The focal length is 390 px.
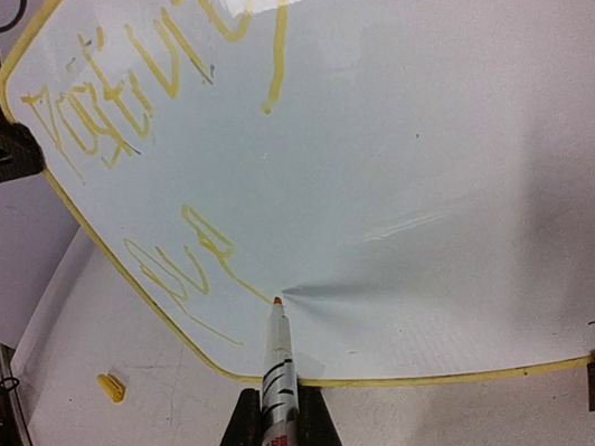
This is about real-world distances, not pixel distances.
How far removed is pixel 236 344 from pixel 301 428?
0.386 feet

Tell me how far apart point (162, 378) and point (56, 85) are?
0.793 feet

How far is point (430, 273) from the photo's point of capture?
0.12 m

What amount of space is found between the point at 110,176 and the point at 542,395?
8.47 inches

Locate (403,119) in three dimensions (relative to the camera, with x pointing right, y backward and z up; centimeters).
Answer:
(2.7, -9.5, 2.7)

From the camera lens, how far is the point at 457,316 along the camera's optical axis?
133 mm

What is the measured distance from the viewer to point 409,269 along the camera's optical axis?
0.413ft

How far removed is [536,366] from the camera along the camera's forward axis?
0.14 m

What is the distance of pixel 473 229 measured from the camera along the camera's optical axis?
108 mm

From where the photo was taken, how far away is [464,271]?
119mm

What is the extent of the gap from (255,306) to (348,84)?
0.11 metres

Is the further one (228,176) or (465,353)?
(465,353)

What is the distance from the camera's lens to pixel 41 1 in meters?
0.44

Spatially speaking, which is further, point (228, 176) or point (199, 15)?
point (228, 176)

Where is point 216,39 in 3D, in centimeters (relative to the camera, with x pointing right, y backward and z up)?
(-2.2, -9.5, 5.0)

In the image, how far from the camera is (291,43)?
9.0cm

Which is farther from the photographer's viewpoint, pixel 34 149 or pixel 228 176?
pixel 34 149

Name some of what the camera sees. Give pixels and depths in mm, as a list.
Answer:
- slim marker (277,369): 109 mm
